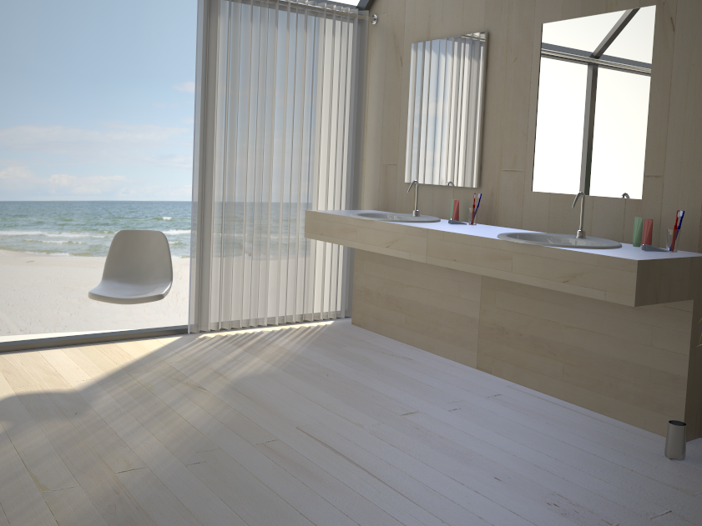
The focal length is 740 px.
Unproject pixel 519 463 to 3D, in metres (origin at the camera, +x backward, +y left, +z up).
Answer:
(-2.78, -0.63, -0.75)

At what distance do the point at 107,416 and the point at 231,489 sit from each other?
882 mm

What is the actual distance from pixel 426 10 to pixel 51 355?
2925 mm

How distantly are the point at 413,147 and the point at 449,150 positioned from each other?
0.34 metres

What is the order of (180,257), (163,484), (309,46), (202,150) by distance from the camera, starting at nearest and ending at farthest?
(163,484) < (202,150) < (309,46) < (180,257)

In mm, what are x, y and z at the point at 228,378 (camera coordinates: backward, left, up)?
(-3685, 602, -567)

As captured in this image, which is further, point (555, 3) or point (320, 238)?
point (320, 238)

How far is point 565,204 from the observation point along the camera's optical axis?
3648 mm

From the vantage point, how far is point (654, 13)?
10.5ft

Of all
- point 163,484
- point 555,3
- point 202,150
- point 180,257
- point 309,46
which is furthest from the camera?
point 180,257

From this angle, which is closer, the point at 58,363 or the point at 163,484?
the point at 163,484

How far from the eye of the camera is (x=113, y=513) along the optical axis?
2.29m

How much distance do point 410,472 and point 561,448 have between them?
0.68 metres

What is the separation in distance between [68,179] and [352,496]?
494 inches

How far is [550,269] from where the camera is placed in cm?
307

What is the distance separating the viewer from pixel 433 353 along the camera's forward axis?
4.33 m

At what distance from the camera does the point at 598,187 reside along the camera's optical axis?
348 centimetres

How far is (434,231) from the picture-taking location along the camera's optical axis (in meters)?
3.67

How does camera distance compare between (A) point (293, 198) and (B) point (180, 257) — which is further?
(B) point (180, 257)

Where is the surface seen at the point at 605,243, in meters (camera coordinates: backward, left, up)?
(-3.20, -1.11, 0.08)

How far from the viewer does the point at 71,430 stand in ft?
9.63

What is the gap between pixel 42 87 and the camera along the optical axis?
43.4ft

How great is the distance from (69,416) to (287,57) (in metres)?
2.50
